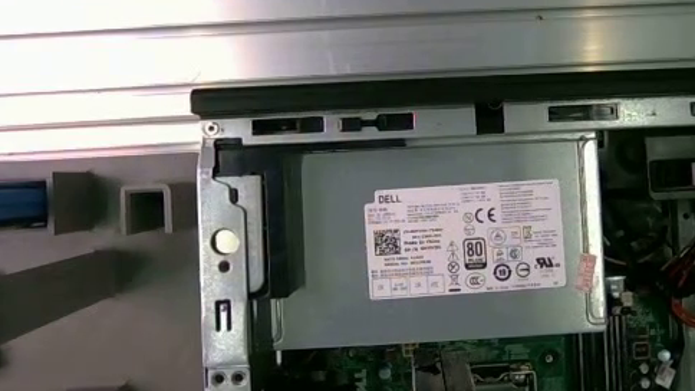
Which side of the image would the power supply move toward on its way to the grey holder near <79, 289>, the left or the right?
Left
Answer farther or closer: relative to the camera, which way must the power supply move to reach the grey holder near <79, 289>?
Farther
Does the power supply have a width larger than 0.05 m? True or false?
True
